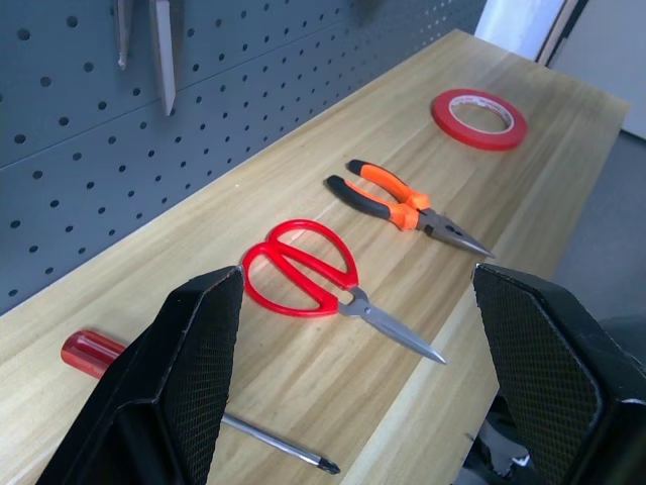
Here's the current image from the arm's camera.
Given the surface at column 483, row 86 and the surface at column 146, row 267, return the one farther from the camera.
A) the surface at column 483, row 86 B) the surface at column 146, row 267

A

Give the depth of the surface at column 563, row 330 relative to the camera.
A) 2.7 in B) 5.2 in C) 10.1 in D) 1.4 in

A

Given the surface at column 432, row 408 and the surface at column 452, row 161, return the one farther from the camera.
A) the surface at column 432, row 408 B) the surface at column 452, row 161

B

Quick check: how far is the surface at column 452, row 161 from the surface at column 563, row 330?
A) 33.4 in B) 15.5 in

B

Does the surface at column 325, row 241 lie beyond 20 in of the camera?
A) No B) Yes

A

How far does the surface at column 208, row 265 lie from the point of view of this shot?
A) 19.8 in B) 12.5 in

B

